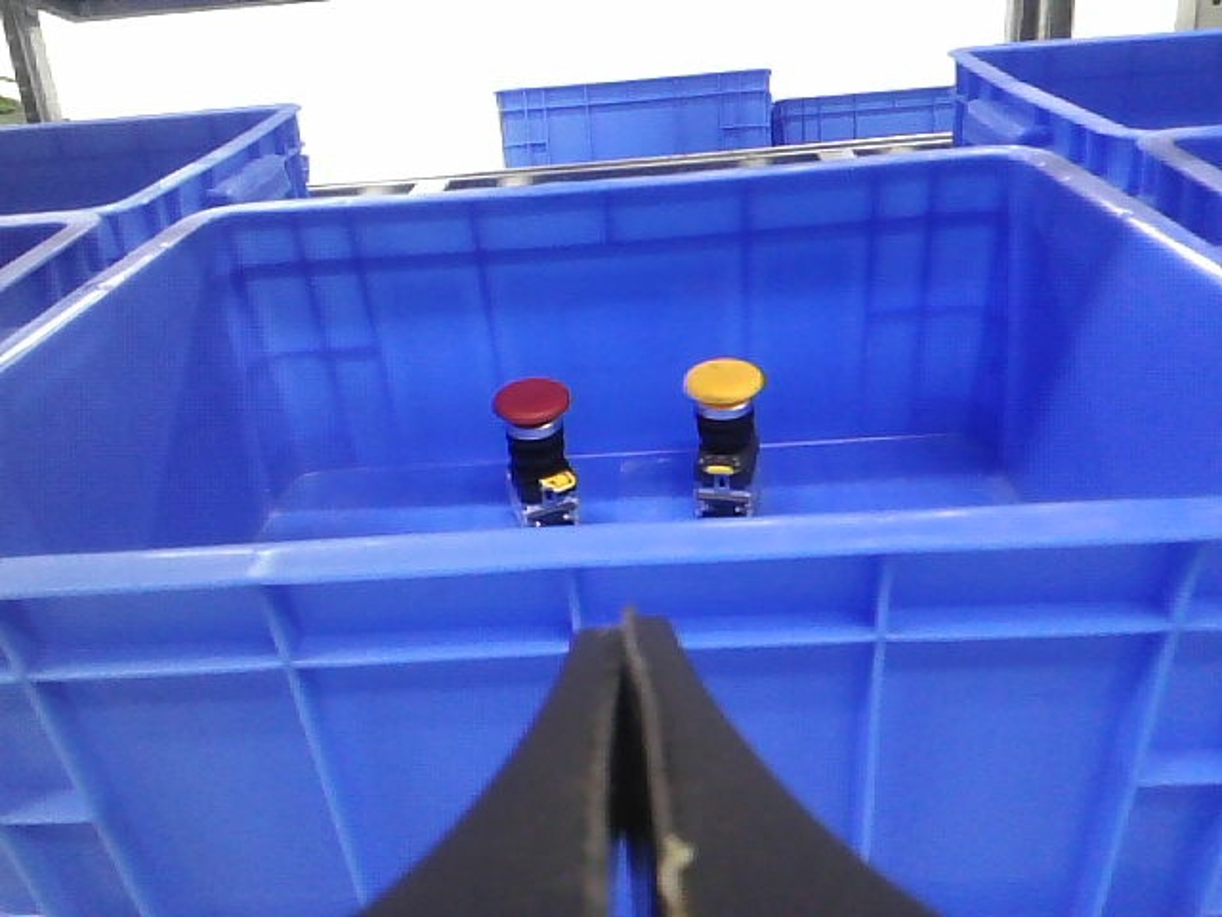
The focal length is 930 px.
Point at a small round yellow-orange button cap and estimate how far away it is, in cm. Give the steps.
Pixel: (718, 383)
Opposite edges: (684, 383), (762, 383)
Span in pixels = 762 - 684 = 78 px
True span ≈ 3.7 cm
Distance from the camera = focal length × true span / span in pixels = 930 × 3.7 / 78 = 44.1 cm
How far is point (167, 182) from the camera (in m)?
0.55
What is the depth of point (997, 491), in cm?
47.4
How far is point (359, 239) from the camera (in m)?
0.48
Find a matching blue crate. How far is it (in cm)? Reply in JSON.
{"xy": [898, 113], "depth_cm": 167.4}
